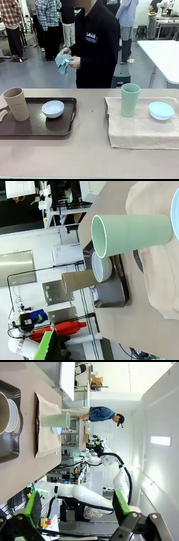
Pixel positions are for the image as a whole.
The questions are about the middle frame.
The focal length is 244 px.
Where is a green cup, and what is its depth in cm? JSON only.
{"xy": [132, 234], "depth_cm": 46.3}
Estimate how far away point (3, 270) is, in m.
4.42
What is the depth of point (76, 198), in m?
3.40
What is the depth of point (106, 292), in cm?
99.8
